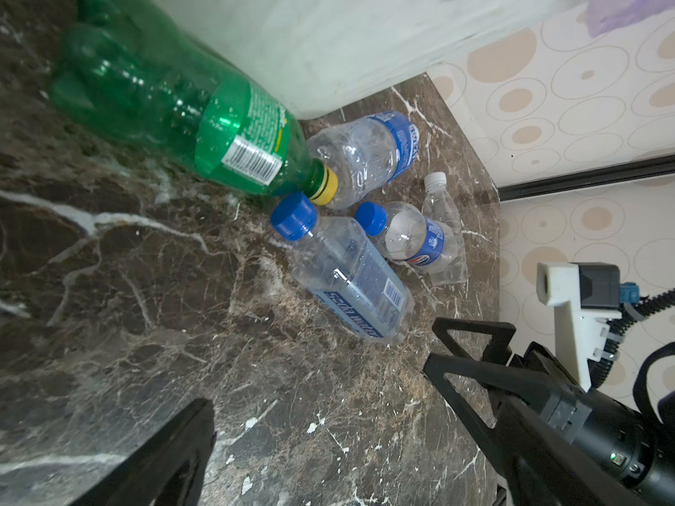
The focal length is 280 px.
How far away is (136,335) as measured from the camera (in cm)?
16.7

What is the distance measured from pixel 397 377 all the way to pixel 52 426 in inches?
12.04

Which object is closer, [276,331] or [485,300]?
[276,331]

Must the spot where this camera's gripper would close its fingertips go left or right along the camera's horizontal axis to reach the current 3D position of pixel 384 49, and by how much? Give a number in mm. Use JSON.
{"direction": "right", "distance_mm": 22}

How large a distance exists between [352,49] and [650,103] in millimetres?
671

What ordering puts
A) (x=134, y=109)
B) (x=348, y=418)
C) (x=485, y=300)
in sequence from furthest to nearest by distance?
(x=485, y=300) > (x=348, y=418) > (x=134, y=109)

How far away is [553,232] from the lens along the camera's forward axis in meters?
0.72

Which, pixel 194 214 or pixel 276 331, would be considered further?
pixel 276 331

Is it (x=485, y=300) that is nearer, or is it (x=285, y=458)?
(x=285, y=458)

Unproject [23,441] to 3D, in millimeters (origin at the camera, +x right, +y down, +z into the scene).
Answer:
(-140, 79, 135)

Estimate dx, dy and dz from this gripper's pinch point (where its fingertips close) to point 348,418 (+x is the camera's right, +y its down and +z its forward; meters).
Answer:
(0.007, 0.105, 0.191)

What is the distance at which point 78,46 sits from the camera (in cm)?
11.8

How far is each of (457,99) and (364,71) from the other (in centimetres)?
48.1

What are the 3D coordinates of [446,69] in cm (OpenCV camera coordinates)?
(20.1, -31.4, 50.7)

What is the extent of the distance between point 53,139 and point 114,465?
159 millimetres

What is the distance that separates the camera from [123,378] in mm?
161

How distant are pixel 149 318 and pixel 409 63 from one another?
0.21 m

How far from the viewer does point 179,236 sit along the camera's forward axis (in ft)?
0.61

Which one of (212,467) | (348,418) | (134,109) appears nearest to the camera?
(134,109)

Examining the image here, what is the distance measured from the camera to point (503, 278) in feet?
2.54

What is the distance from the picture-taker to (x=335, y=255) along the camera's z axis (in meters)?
0.21

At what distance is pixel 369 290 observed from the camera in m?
0.23

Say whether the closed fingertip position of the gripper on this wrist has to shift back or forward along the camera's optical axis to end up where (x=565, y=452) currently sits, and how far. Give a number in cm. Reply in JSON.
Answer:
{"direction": "back", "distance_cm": 2.8}

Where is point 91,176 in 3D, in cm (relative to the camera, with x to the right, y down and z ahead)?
(-12.9, -3.7, 15.7)

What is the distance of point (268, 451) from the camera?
8.66 inches

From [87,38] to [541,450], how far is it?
0.667 ft

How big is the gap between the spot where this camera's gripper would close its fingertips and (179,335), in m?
0.14
